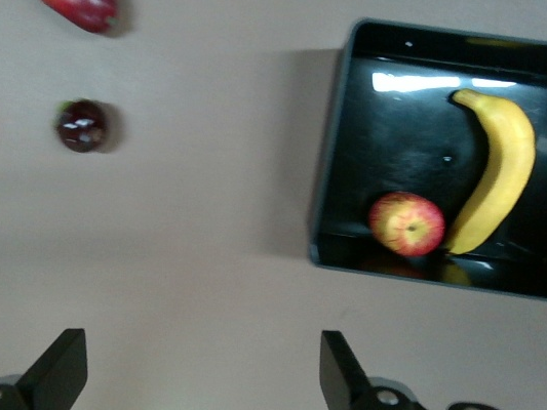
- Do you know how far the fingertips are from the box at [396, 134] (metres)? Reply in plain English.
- From the fingertips, the distance to the box at [396, 134] comes to 0.397 metres.
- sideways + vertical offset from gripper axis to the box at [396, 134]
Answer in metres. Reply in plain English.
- Aligning the claw with the box at [396, 134] in the end effector's frame takes 0.210 metres to the right and 0.114 metres up.
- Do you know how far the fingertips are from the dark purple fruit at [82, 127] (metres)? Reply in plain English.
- From the fingertips, the distance to the dark purple fruit at [82, 127] comes to 0.351 metres.
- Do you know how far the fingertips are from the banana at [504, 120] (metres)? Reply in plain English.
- From the fingertips, the distance to the banana at [504, 120] comes to 0.433 metres.
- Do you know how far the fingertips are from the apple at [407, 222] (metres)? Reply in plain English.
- From the fingertips, the distance to the apple at [407, 222] comes to 0.333 metres.
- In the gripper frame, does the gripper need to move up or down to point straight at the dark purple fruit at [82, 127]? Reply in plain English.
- For pointing at the dark purple fruit at [82, 127], the required vertical shift in the gripper's own frame is up.
